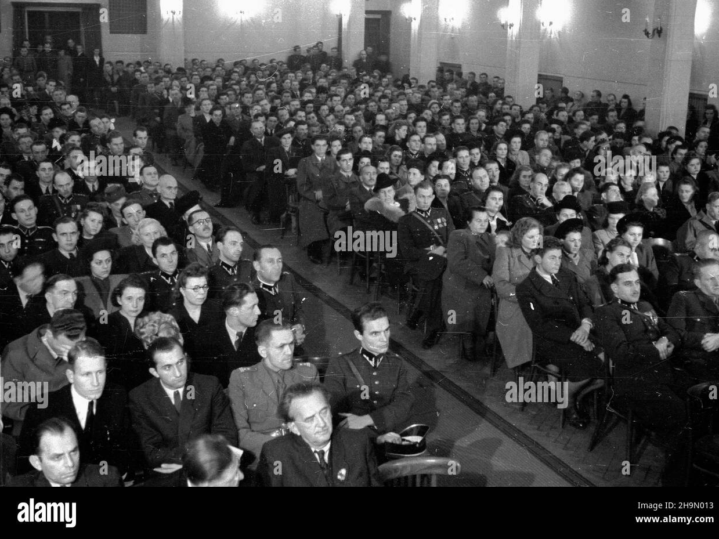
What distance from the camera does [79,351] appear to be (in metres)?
2.96

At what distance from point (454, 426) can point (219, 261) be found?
1550 mm

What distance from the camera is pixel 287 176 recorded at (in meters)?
7.36

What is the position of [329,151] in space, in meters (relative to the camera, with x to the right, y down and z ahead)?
(-0.29, -1.11, 7.63)

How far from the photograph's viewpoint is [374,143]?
323 inches

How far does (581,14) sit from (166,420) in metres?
11.9

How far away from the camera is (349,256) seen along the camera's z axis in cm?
634

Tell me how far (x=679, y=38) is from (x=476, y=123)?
9.57ft

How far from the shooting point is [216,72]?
13.1 m

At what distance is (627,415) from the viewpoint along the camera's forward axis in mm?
3583

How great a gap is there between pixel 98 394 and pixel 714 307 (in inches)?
115

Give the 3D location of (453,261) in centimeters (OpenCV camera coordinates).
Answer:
(57, -5, 484)

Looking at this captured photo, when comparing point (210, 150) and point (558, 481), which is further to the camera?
point (210, 150)

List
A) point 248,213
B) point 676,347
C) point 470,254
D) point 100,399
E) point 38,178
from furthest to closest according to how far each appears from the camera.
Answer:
point 248,213 > point 38,178 > point 470,254 > point 676,347 > point 100,399

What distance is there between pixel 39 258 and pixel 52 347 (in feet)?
3.85

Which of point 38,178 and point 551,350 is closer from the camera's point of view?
point 551,350

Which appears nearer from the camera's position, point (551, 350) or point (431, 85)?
point (551, 350)

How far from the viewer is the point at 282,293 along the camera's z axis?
414 centimetres

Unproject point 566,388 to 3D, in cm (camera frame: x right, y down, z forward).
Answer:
(104, 60, 404)

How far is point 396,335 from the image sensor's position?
16.8ft

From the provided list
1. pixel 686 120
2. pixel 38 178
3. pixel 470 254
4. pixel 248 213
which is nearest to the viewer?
pixel 470 254

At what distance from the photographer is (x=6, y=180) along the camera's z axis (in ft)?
19.3

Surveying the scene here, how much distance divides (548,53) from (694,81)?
132 inches
